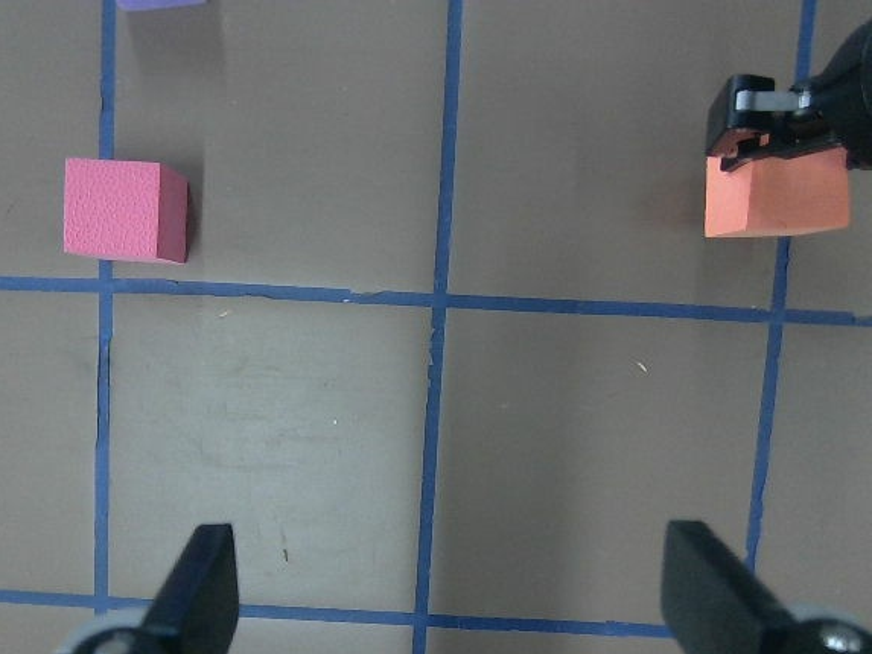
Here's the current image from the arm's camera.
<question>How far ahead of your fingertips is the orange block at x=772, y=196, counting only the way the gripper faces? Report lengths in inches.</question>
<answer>11.6 inches.</answer>
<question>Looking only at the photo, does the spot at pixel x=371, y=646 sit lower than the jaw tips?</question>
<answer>Yes.</answer>
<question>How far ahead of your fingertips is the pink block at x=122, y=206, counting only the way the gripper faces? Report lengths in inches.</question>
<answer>12.0 inches.</answer>
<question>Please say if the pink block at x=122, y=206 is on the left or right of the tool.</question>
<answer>Left.</answer>
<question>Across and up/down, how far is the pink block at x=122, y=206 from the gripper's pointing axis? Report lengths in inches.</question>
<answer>Left: 7.5 inches, up: 3.0 inches.</answer>
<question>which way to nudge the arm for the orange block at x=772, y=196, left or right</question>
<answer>Right.</answer>
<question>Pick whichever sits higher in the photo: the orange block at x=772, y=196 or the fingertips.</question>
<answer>The orange block at x=772, y=196.</answer>
